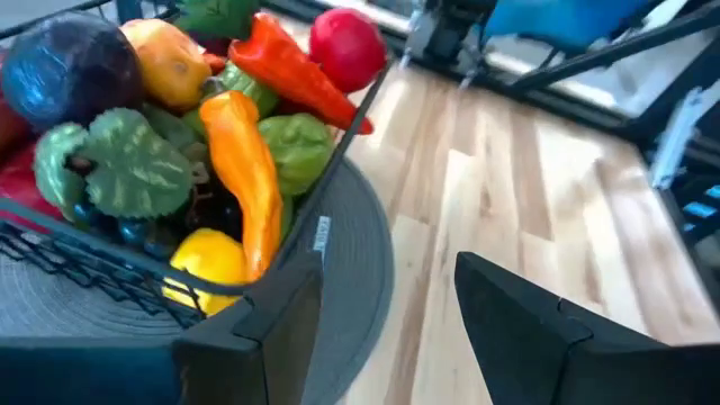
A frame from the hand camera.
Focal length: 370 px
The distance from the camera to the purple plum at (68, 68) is 16.4 cm.
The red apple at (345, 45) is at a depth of 28.1 cm.
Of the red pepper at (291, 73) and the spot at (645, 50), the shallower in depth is the red pepper at (291, 73).
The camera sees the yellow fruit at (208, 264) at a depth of 19.2 cm.
